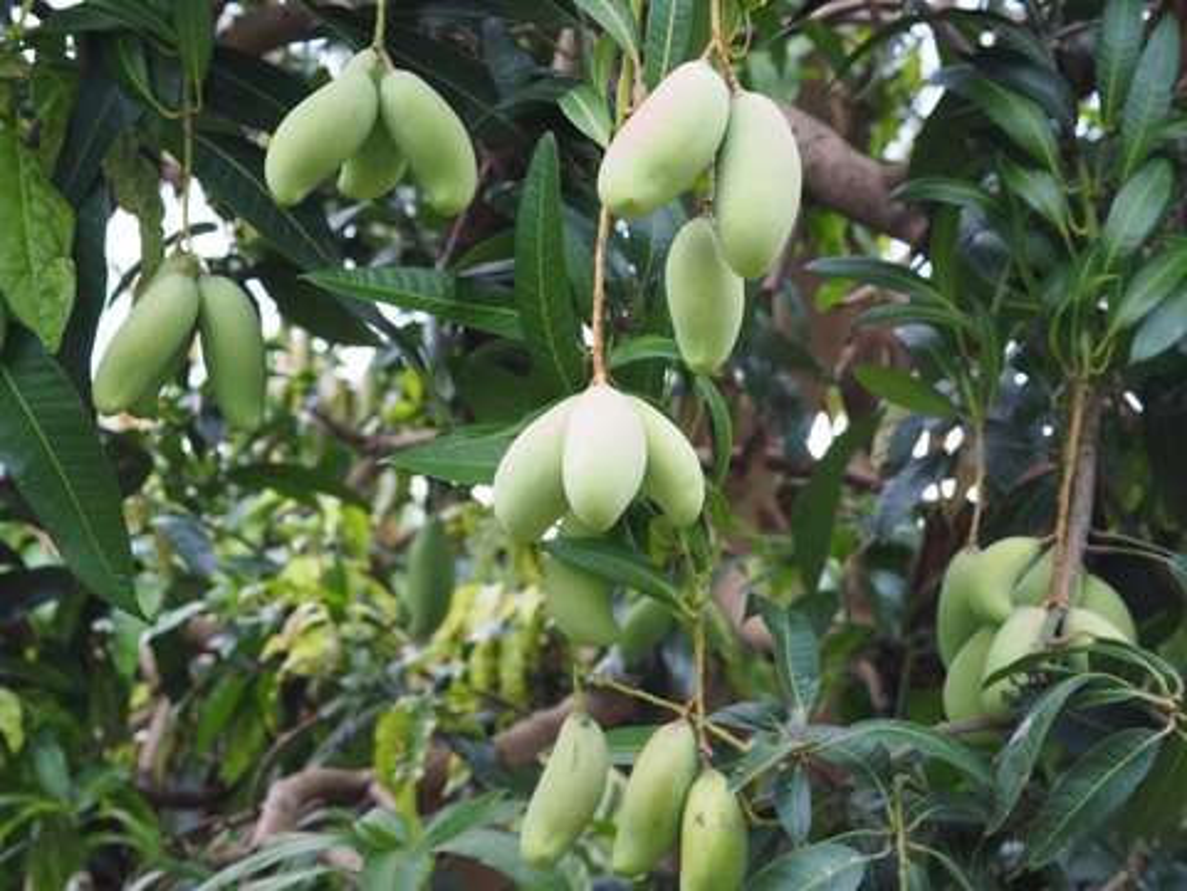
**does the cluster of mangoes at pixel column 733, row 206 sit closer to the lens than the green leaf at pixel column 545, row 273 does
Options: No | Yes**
Yes

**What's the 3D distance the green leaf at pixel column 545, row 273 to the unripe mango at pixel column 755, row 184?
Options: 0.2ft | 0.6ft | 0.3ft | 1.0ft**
1.0ft

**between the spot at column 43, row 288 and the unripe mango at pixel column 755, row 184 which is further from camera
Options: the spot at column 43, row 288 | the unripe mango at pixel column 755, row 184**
the spot at column 43, row 288

